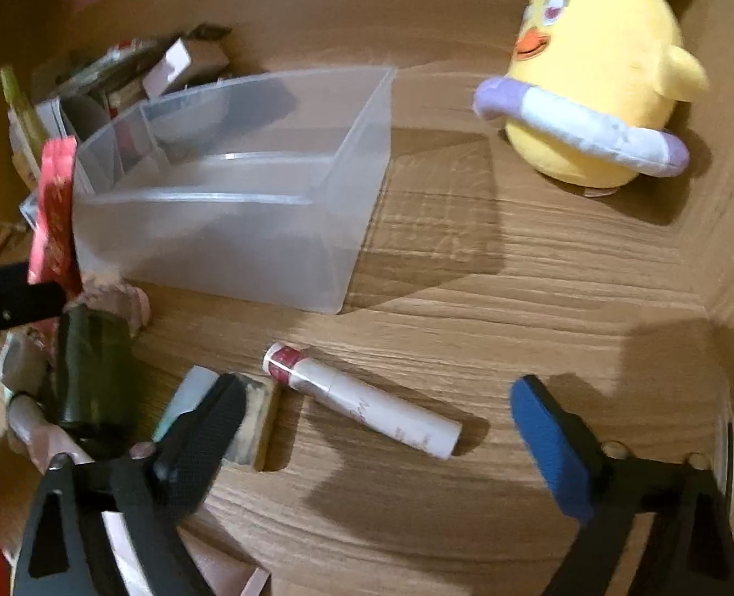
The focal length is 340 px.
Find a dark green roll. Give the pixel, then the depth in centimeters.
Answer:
[92, 373], 11.1 centimeters

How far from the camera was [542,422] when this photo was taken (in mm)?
85

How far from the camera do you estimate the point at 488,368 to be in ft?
0.46

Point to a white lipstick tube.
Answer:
(367, 400)

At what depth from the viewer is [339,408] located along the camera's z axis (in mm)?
127

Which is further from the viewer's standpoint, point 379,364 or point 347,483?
point 379,364

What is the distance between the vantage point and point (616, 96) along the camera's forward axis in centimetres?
12.4

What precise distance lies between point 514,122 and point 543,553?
225 millimetres

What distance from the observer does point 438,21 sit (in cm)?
23.4

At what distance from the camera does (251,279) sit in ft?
0.51

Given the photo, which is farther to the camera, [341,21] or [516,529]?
[341,21]

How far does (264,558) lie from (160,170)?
34.0 centimetres

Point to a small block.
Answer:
[251, 428]

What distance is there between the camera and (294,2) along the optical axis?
0.24 metres

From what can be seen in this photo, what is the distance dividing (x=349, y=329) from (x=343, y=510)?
0.08 meters

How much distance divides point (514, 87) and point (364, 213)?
0.385 ft

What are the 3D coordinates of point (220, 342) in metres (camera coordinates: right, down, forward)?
(-0.074, 0.023, 0.160)

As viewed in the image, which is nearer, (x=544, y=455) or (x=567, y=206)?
(x=544, y=455)

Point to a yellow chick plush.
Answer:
[597, 82]

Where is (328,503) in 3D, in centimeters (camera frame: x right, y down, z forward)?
(-1.5, 7.8, 11.1)

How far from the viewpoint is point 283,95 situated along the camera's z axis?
22.1 cm
